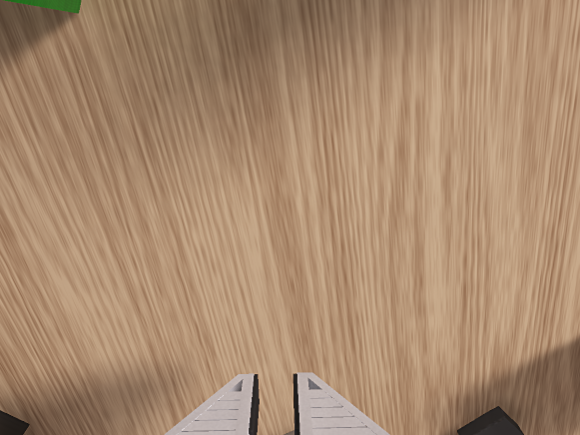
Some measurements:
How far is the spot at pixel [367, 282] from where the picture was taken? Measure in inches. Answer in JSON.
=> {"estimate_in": 6.2}
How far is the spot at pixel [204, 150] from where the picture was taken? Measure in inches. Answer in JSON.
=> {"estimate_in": 5.4}
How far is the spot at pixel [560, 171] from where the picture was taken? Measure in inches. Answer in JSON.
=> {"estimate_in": 5.6}
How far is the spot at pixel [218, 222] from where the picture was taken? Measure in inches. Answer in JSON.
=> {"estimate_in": 5.8}
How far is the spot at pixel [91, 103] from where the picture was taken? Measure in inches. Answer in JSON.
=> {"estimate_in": 5.1}
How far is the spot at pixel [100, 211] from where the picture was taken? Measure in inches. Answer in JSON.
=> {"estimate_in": 5.7}
